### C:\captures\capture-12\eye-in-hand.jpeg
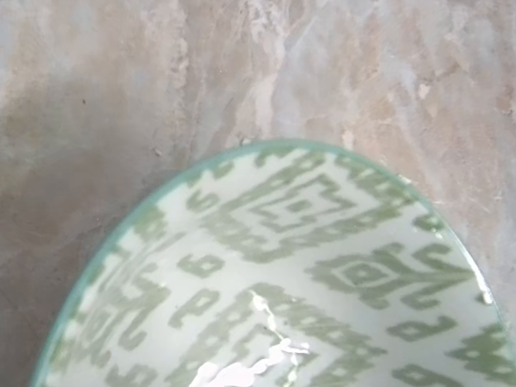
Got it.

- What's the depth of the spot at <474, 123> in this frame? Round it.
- Approximately 25 cm.
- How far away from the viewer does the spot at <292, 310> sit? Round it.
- Approximately 14 cm.
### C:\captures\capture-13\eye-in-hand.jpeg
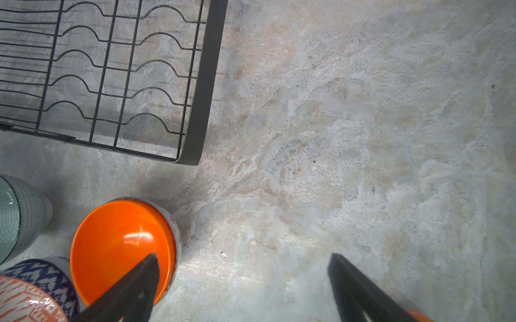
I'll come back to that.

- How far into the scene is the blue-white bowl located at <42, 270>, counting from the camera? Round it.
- Approximately 20 cm.
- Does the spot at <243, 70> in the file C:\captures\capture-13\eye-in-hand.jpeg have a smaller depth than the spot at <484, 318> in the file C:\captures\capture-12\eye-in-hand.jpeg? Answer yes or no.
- No.
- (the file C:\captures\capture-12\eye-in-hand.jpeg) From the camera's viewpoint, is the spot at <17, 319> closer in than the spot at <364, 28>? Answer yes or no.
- Yes.
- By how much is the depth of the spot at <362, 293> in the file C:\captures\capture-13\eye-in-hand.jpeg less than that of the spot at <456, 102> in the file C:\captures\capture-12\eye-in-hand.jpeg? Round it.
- 18 cm.
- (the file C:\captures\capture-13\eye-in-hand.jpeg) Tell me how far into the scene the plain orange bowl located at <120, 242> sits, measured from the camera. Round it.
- Approximately 22 cm.
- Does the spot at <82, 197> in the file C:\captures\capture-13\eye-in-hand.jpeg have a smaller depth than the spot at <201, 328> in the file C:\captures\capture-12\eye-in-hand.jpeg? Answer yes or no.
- No.
